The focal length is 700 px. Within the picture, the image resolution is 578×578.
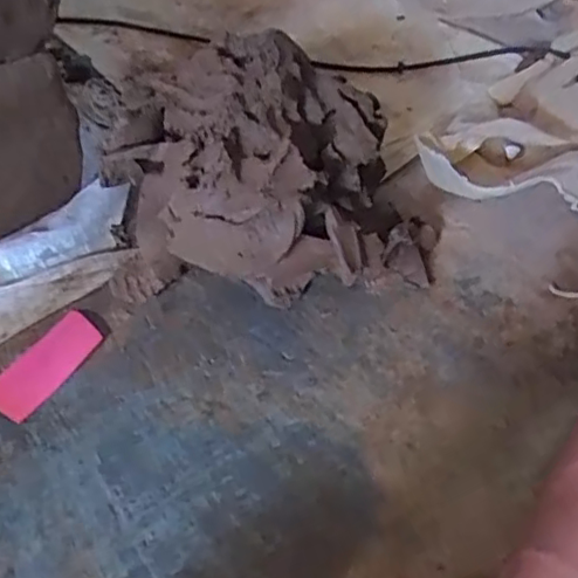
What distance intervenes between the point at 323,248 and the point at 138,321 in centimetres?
17.8

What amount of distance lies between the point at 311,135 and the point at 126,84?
1.251ft

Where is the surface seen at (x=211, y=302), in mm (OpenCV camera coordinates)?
(-72, 12, 650)

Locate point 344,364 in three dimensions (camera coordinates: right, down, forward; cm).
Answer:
(4.8, 6.5, 60.8)

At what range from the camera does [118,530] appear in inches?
20.01

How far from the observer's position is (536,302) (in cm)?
66.2

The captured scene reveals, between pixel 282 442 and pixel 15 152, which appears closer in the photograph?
pixel 282 442

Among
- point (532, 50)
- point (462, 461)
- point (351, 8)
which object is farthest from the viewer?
point (351, 8)

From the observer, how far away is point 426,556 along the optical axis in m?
0.501

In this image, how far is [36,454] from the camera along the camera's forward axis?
54.3 cm

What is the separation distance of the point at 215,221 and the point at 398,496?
10.12 inches

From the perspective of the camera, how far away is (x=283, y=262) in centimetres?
59.4

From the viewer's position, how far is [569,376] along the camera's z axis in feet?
1.991

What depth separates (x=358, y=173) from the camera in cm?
61.7

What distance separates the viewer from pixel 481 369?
24.17 inches

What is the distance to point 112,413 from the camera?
57.0cm

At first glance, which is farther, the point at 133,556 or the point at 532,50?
the point at 532,50

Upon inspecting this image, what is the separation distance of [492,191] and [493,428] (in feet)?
0.733

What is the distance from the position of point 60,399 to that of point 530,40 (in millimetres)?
745

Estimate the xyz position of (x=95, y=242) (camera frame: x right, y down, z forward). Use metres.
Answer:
(-0.186, -0.044, 0.675)

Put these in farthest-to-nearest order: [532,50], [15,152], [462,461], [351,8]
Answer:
1. [351,8]
2. [532,50]
3. [15,152]
4. [462,461]

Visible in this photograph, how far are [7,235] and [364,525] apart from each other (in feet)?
1.401

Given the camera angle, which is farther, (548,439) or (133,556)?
(548,439)
